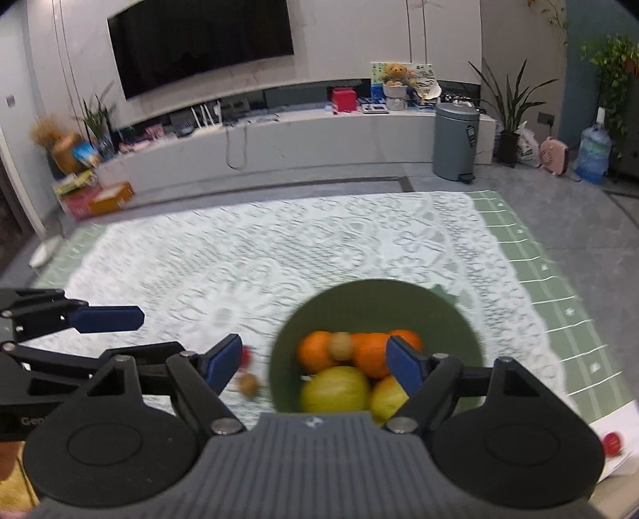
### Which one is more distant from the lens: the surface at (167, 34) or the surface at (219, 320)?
the surface at (167, 34)

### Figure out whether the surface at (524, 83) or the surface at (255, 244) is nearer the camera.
the surface at (255, 244)

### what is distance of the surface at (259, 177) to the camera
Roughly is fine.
6 feet

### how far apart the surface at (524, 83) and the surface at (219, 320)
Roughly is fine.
7 feet

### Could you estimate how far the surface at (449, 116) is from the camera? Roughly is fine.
4 feet

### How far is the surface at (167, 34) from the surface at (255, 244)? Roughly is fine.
6 feet

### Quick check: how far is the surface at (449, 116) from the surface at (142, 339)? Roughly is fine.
5 feet

